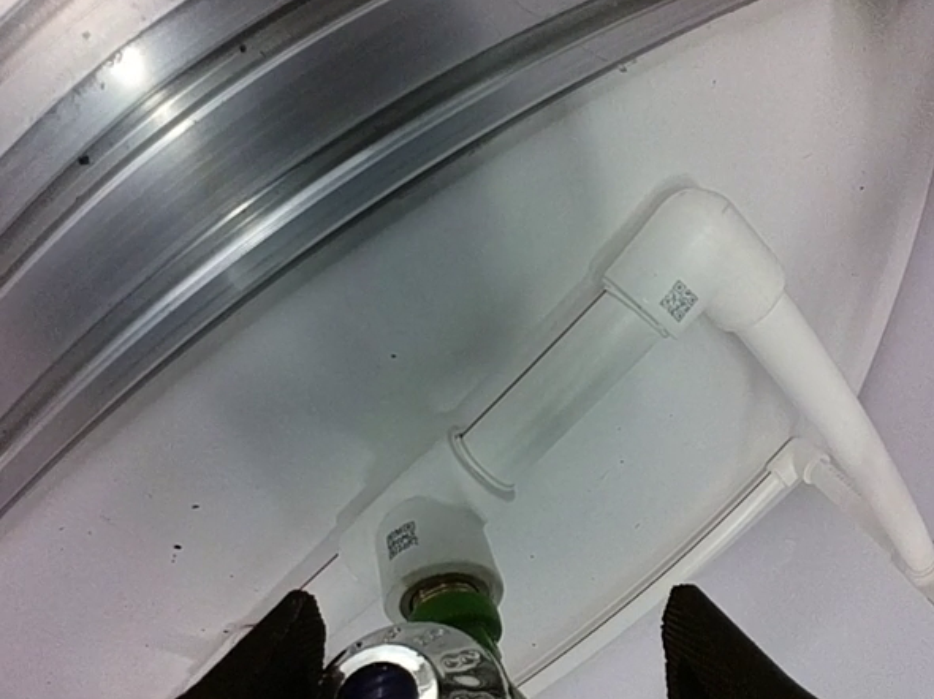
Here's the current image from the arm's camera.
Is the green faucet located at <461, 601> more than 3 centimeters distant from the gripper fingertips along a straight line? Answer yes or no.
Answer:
Yes
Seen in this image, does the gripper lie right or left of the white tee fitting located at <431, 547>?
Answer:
Right
